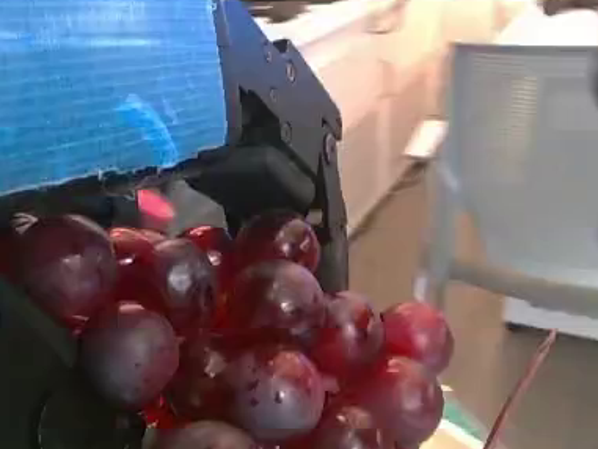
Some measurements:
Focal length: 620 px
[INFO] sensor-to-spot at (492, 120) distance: 90.1 cm
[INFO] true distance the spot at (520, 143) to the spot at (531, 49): 12.8 cm
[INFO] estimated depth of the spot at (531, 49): 84.0 cm
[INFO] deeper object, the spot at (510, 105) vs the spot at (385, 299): the spot at (385, 299)
